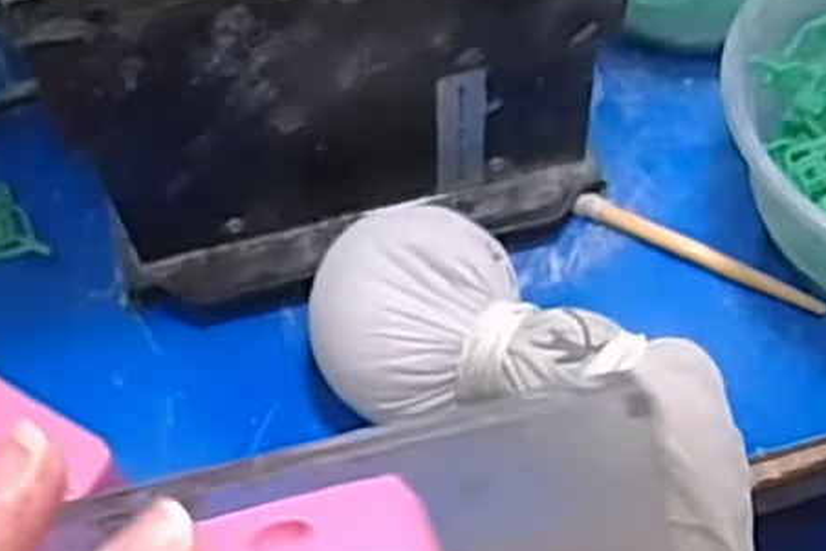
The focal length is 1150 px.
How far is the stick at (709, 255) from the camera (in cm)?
38.1
